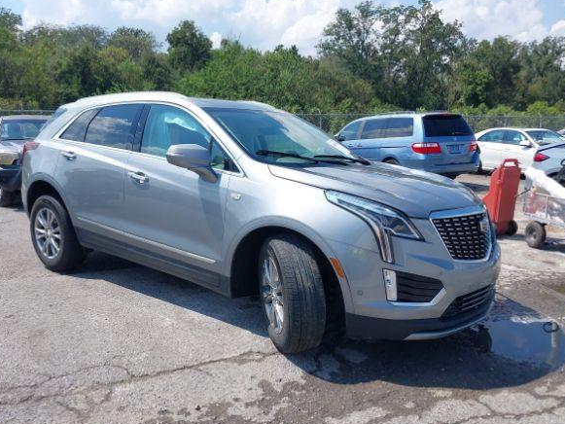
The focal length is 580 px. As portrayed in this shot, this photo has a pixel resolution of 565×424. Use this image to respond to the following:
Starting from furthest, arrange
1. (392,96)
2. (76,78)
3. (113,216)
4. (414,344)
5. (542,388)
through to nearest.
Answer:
(392,96), (76,78), (113,216), (414,344), (542,388)

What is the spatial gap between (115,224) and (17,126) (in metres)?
7.36

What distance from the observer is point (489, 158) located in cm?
1713

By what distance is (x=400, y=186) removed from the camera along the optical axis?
4.23m

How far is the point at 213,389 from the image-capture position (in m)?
3.71

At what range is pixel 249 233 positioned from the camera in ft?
13.9

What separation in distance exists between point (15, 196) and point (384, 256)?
8.92 meters

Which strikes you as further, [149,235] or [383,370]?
[149,235]

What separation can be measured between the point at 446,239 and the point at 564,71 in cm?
7179

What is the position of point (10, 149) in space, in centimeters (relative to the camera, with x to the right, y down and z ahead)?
(-473, -109, 1008)

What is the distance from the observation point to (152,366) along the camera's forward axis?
402cm

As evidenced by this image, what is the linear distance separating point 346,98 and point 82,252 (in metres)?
39.1

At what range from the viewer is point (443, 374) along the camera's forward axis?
395 centimetres

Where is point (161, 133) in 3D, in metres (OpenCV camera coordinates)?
(-1.05, -0.68, 5.07)

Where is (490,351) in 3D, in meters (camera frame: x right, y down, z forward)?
(1.57, 1.05, 4.34)

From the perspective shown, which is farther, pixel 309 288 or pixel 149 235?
pixel 149 235

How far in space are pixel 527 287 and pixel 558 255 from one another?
1.82m

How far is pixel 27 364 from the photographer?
3.98 metres

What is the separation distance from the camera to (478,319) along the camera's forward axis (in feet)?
13.4

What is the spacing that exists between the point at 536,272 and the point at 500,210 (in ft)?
6.09

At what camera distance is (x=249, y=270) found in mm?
4499

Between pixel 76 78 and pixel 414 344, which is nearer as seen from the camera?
pixel 414 344

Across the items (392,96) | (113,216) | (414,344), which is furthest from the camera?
(392,96)
